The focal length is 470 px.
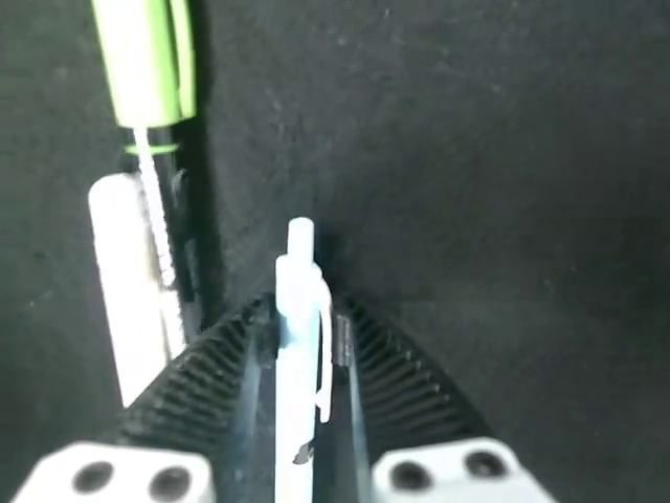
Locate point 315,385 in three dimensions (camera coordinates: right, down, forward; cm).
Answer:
(-0.4, 3.9, 13.4)

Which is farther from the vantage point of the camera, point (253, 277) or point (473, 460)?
point (253, 277)

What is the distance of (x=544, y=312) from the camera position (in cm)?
13.4

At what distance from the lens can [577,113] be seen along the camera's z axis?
0.362 ft

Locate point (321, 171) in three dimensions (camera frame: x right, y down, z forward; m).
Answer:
(-0.002, -0.019, 0.120)

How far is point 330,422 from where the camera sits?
5.96 inches

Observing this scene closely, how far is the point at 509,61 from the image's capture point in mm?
106

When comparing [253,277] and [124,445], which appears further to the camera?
[253,277]

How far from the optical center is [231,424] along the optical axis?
87 mm

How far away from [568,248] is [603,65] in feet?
0.149

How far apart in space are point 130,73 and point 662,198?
130 millimetres

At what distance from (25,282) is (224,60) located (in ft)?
0.292

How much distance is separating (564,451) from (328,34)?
147mm

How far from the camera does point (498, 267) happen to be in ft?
0.423

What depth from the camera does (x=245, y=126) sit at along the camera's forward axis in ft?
0.381

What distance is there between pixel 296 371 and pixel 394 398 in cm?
4.2

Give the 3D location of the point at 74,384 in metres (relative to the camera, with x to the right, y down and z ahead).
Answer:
(-0.083, 0.045, 0.156)

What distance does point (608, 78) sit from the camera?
0.106m

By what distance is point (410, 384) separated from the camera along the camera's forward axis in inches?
3.84

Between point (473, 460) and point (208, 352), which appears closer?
point (473, 460)

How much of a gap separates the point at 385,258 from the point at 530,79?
5.5 centimetres
